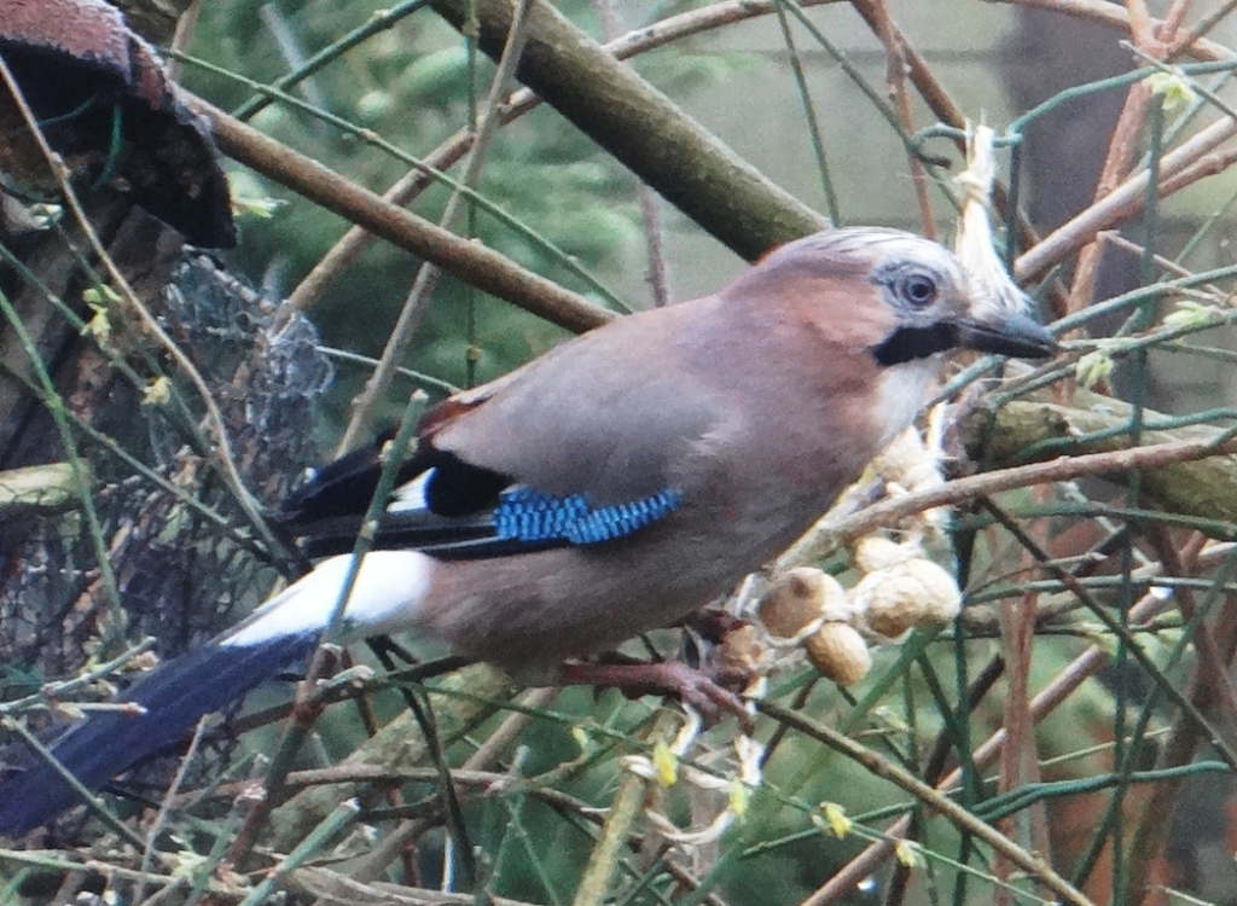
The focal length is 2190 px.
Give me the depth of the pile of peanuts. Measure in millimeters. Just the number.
594
